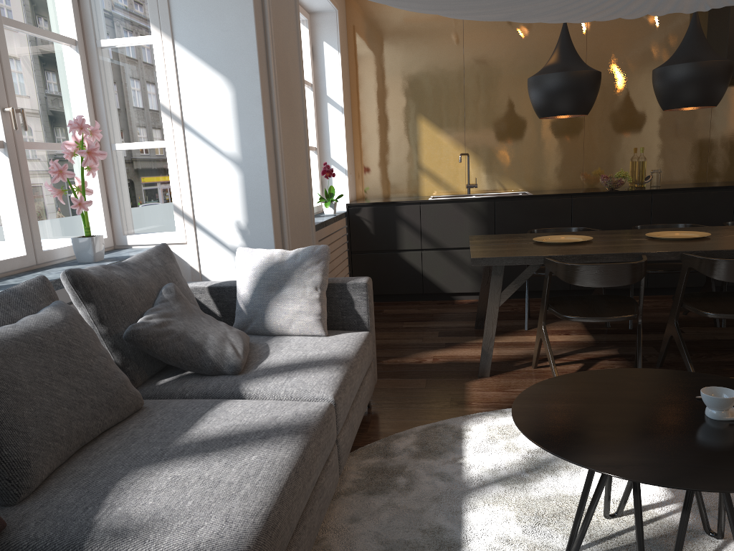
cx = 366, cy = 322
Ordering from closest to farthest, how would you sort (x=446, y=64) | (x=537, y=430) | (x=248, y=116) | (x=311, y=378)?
1. (x=537, y=430)
2. (x=311, y=378)
3. (x=248, y=116)
4. (x=446, y=64)

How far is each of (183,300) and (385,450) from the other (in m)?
1.07

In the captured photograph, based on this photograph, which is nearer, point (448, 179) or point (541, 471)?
point (541, 471)

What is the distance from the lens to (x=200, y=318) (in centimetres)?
264

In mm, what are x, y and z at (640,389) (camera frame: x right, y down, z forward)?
(849, 205, 1967)

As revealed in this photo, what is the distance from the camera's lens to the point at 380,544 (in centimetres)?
203

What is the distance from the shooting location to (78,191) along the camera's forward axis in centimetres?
308

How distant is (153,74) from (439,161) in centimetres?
5171

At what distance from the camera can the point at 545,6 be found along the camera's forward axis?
1.13 m

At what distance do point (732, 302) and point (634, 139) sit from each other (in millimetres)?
2911

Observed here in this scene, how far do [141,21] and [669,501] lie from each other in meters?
56.9

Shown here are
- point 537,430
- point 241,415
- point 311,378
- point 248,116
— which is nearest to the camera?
point 537,430

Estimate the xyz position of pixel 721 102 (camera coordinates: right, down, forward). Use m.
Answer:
(3.10, -1.93, 5.55)

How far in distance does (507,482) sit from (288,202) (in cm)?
217

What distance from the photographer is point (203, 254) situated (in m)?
3.58

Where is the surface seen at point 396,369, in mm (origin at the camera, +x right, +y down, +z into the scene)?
(179, 276, 3812)

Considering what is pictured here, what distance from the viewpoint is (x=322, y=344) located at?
282cm

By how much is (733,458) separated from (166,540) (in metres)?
1.32

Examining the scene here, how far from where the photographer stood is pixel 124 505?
151cm

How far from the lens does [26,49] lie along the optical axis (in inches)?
1619

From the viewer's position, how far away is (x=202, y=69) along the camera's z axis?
3.33 meters

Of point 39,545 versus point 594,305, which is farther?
point 594,305

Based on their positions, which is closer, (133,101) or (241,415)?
(241,415)
